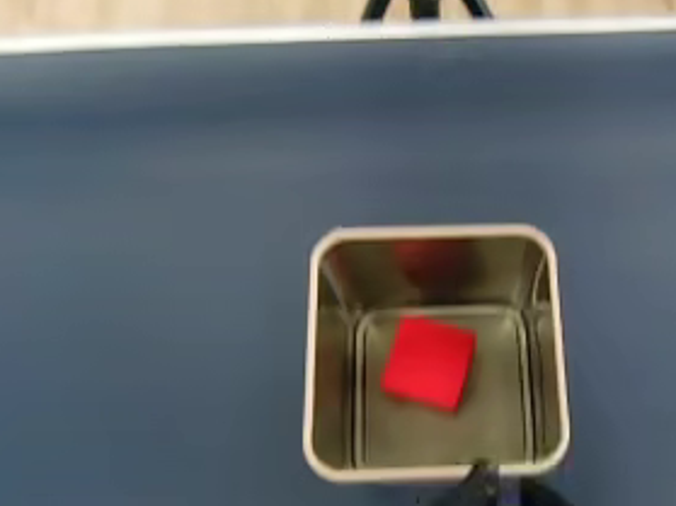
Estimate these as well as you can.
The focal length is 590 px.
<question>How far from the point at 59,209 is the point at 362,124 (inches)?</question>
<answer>Around 5.0 in.</answer>
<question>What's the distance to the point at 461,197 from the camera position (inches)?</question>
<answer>Around 10.0 in.</answer>
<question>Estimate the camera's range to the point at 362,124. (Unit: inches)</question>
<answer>10.8 in.</answer>
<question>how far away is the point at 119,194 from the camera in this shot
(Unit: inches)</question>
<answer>It's 10.9 in away.</answer>
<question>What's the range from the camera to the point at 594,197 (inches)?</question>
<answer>Somewhere near 9.6 in.</answer>
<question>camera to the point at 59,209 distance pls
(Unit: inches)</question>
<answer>Roughly 11.0 in.</answer>
